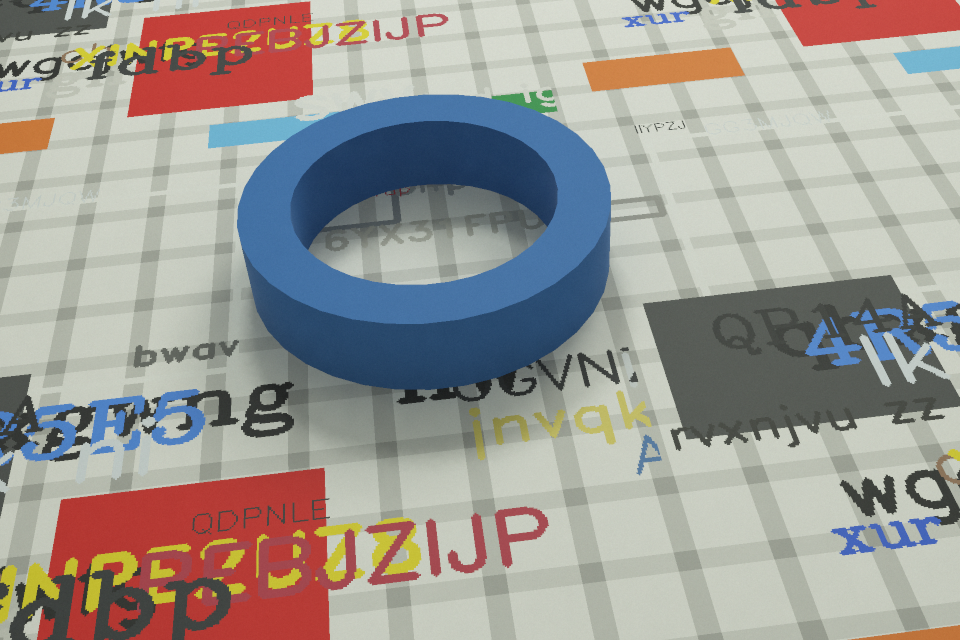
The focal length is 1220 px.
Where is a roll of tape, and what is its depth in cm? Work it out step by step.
Position in the image: (436, 316)
Endpoints: (241, 242), (609, 242)
Span in pixels = 609 - 241 = 368 px
True span ~ 10.1 cm
Distance = focal length * true span / span in pixels = 1220 * 10.1 / 368 = 33.5 cm
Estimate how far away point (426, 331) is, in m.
0.308
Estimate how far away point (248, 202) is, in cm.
34.6
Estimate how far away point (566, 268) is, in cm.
31.9
